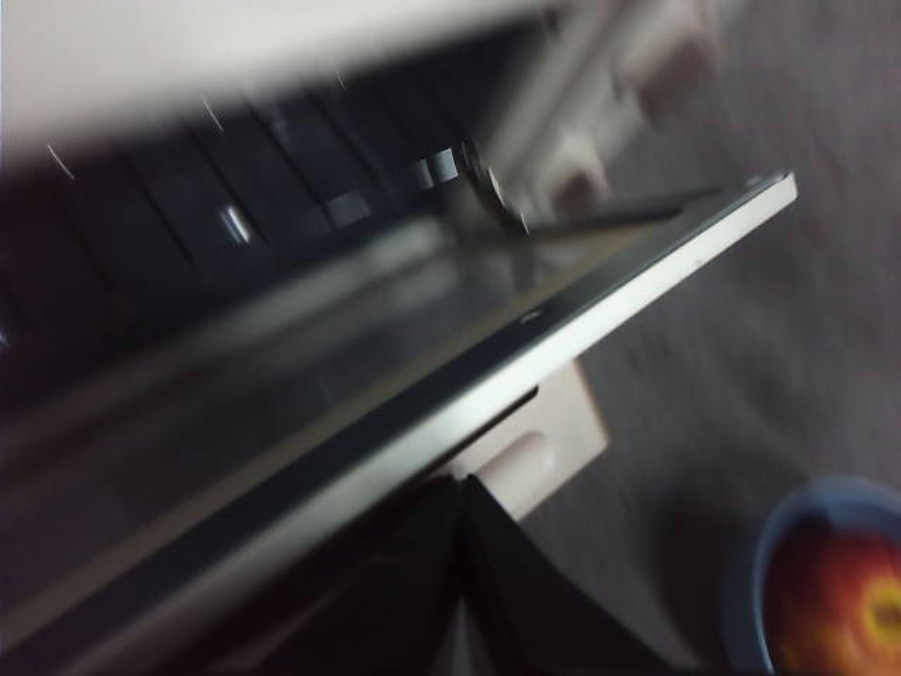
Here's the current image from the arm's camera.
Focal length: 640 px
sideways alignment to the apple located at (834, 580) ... 16 cm right
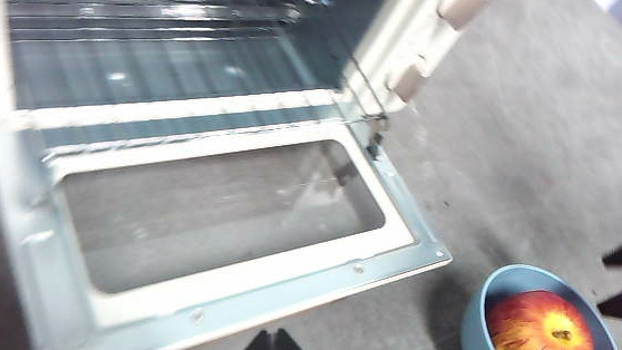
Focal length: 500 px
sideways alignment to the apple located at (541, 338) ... 18 cm right
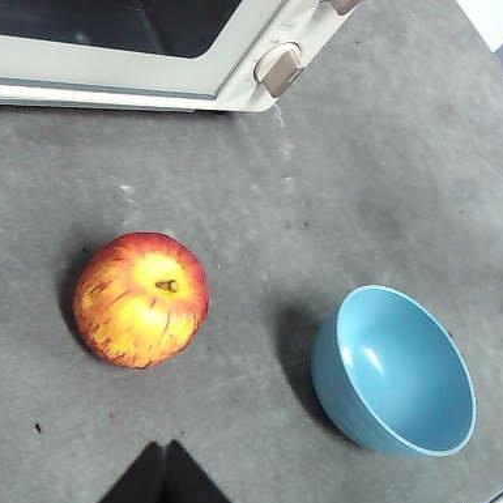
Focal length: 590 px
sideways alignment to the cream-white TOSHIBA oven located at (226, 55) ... 4 cm right
